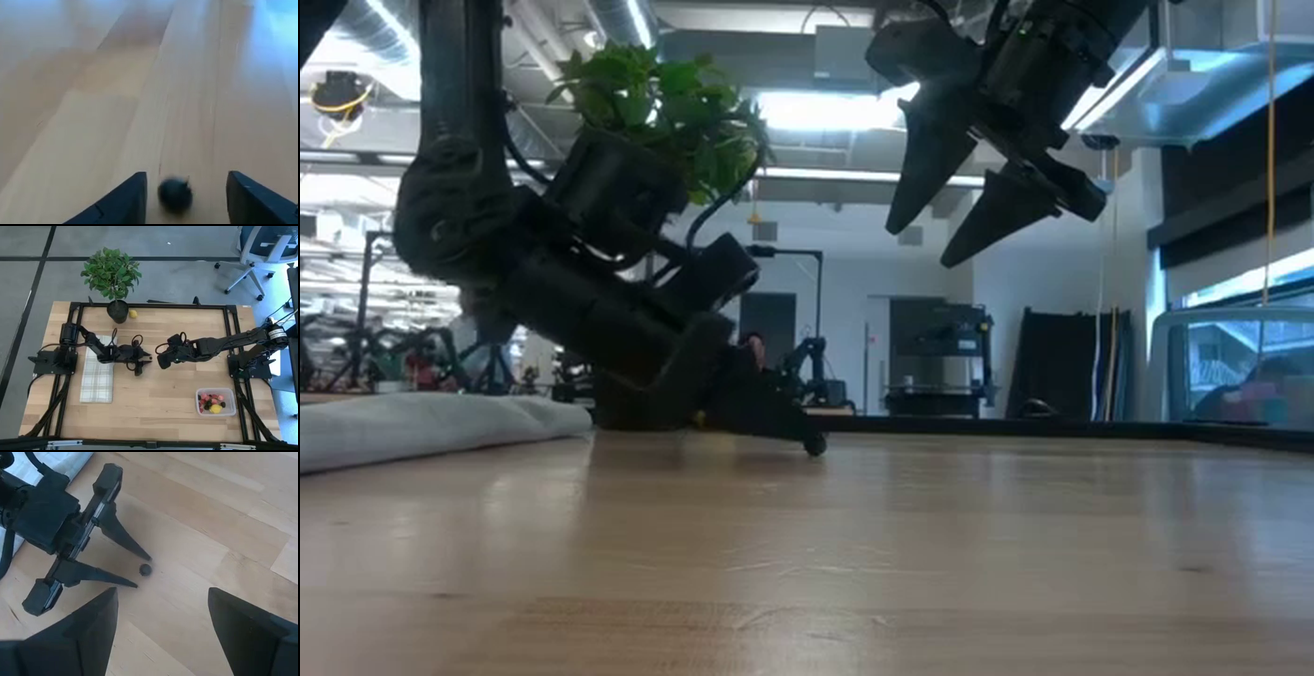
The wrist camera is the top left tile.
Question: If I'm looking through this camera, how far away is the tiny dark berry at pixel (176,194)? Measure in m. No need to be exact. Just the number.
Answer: 0.11

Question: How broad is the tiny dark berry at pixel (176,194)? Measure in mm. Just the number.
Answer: 14

